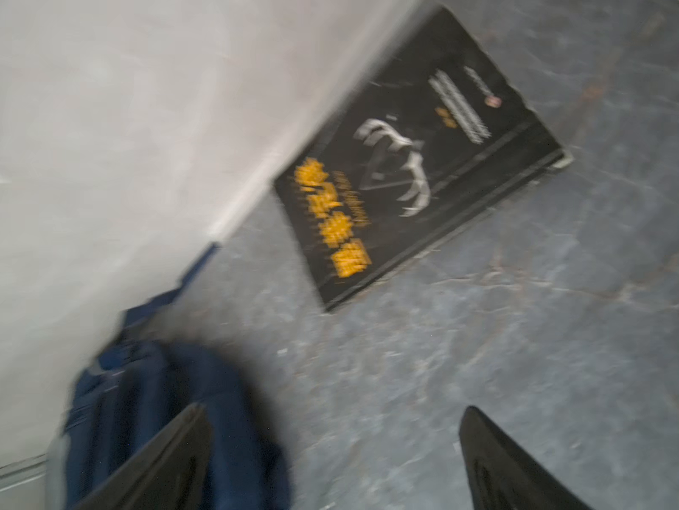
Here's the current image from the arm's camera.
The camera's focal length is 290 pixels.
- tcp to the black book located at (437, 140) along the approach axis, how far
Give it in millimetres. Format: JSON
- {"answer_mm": 171}
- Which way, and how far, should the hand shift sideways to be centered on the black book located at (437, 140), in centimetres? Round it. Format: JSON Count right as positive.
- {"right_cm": 8}
